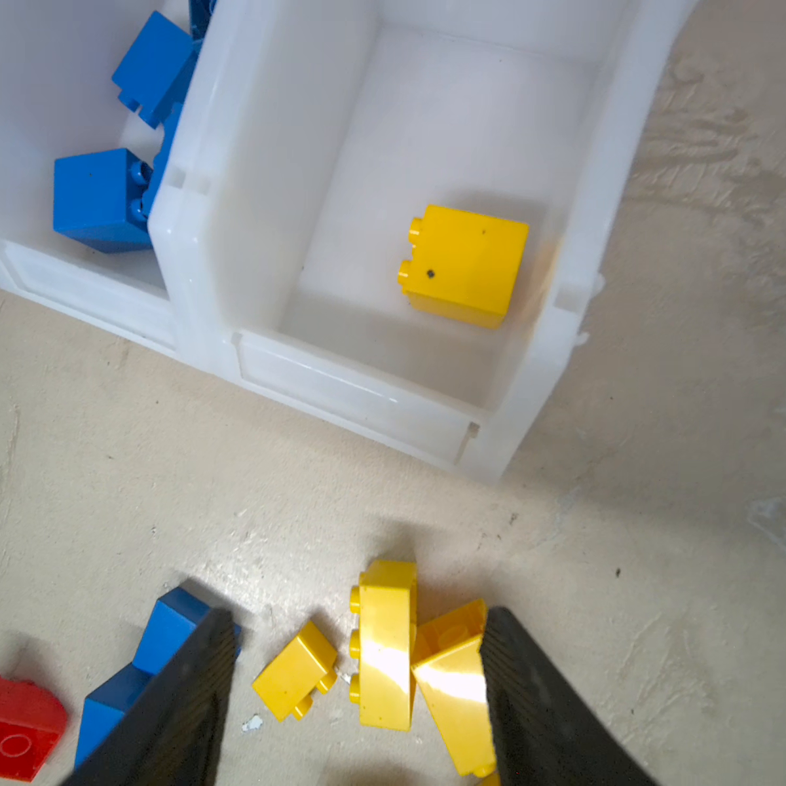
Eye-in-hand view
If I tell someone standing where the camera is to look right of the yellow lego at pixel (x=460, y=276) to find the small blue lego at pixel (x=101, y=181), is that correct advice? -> no
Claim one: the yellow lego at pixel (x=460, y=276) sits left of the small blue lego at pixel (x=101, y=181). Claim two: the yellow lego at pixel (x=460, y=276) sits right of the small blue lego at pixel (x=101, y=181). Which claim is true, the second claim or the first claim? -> the second claim
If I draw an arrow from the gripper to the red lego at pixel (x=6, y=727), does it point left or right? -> left
